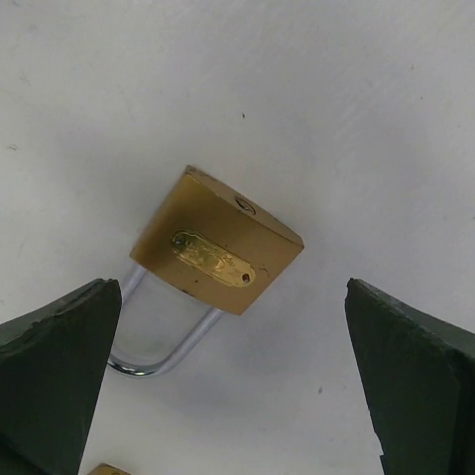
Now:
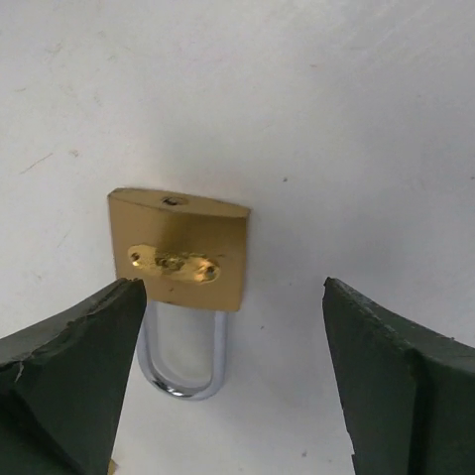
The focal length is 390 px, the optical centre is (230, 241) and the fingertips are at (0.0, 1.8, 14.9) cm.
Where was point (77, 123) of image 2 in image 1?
[6, 111]
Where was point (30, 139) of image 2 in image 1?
out of view
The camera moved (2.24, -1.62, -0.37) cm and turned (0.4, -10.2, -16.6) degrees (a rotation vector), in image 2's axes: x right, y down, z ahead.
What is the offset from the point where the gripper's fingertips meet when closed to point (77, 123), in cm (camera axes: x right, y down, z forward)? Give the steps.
Match in image 1: (6, 111)
Lens distortion: small
With the camera's turn undone = (6, 111) rotated by (-0.4, 10.2, 16.6) degrees = (131, 78)
Shift in x = 131 - 77 = 54 px
Pixels from centre = 131 - 230 = -99 px
Depth = (focal length * move right - pixels from centre * move ahead) / shift = (390 * 2.24 - (-99) * (-0.37)) / 54 = (873.6 - 36.63) / 54 = 836.97 / 54 = 15.5 cm
Right of the camera = (x - centre x) * depth / focal length = (77 - 230) * 15.5 / 390 = -6.1 cm
Down from the camera = (y - centre y) * depth / focal length = (123 - 241) * 15.5 / 390 = -4.7 cm
From the fingertips = (right, down, depth) - fingertips = (-6.1, -4.7, 15.5) - (0.0, 1.8, 14.9) = (-6.1, -6.5, 0.6) cm
Would closing now pinch that exact spot? no
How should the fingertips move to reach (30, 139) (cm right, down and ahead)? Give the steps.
Match in image 1: out of view, so can't triangulate
Depth by eye ≈ 16.6 cm
Right of the camera = (x - centre x) * depth / focal length = (30 - 230) * 16.6 / 390 = -8.5 cm
Down from the camera = (y - centre y) * depth / focal length = (139 - 241) * 16.6 / 390 = -4.3 cm
From the fingertips = (right, down, depth) - fingertips = (-8.5, -4.3, 16.6) - (0.0, 1.8, 14.9) = (-8.5, -6.1, 1.7) cm
Would closing now pinch that exact spot? no
